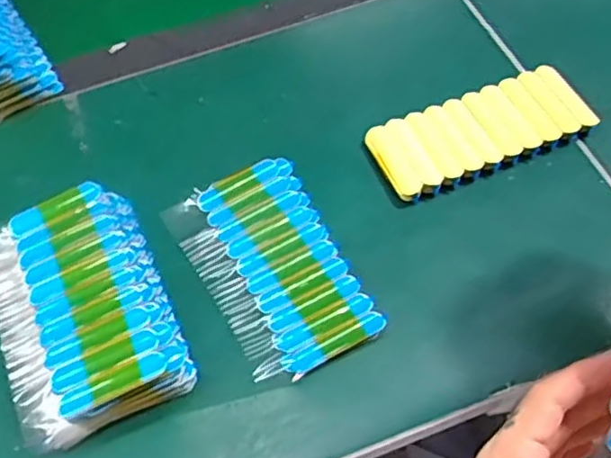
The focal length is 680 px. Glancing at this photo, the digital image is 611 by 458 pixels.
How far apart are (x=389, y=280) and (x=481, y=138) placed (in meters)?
0.126

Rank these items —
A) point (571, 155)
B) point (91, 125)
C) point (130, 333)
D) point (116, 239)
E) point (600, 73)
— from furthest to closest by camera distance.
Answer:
point (600, 73), point (91, 125), point (571, 155), point (116, 239), point (130, 333)

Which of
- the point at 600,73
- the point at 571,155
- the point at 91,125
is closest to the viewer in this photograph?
the point at 571,155

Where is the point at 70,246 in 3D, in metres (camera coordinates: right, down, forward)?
(-0.147, 0.011, 0.427)

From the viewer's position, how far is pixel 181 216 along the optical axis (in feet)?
1.550

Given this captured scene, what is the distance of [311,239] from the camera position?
0.455m

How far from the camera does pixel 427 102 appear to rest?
0.511 meters

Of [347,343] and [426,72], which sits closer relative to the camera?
[347,343]

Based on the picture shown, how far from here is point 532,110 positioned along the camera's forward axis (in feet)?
1.613

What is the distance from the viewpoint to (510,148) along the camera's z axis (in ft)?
1.547

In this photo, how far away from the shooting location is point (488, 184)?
475mm

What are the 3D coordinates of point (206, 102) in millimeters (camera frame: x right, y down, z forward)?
(-78, -100, 537)

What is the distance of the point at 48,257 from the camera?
423mm

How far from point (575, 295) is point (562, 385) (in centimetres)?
13.3

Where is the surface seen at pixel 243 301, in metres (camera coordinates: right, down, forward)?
(-0.039, 0.046, 0.433)

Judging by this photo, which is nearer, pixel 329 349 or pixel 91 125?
pixel 329 349

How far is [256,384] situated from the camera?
1.338ft

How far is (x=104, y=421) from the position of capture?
0.394 m

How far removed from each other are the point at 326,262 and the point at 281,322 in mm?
51

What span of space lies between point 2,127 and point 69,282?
0.636ft

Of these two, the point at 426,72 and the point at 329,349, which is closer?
the point at 329,349

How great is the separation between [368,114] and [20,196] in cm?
26.3

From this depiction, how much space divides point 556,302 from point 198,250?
0.765ft
